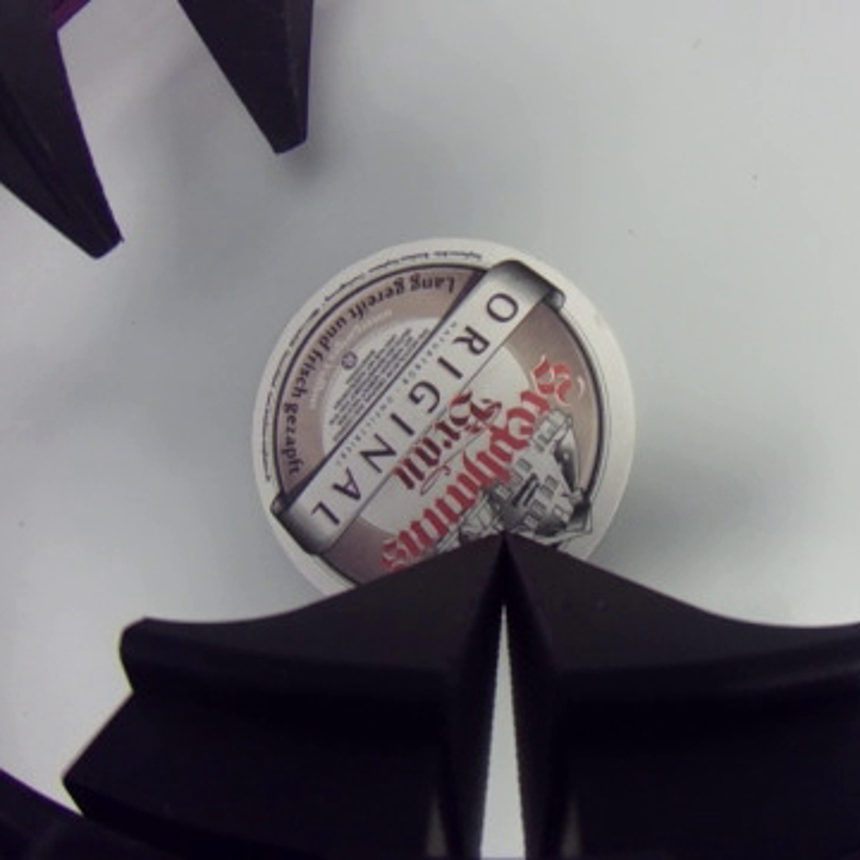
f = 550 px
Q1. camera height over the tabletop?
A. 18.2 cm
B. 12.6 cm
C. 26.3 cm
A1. B

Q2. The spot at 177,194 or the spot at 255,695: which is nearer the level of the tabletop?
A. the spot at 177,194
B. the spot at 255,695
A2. A

